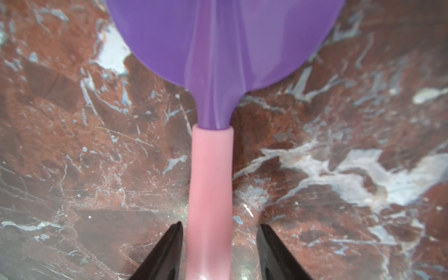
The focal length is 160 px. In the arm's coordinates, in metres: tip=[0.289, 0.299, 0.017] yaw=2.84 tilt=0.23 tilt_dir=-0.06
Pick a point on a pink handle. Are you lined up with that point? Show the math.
Pink handle: at (210, 181)
Spot straight below the gripper: (223, 216)
Gap right in the picture ~ -0.002 m
Gap up in the picture ~ 0.046 m
Picture right, in the arm's axes = (cos(yaw), sin(yaw)) = (cos(2.84), sin(2.84)) = (-0.955, 0.297)
Picture up, in the arm's axes = (-sin(yaw), cos(yaw)) = (-0.297, -0.955)
Move = gap right * picture right + gap up * picture up = -0.002 * (-0.955, 0.297) + 0.046 * (-0.297, -0.955) = (-0.012, -0.045) m
Target = tip + move = (0.289, 0.299) + (-0.012, -0.045) = (0.277, 0.254) m
Distance to move = sqrt((-0.012)**2 + (-0.045)**2) = 0.047 m
Lined up (within 0.02 m)? 0.047 >= 0.02, so no
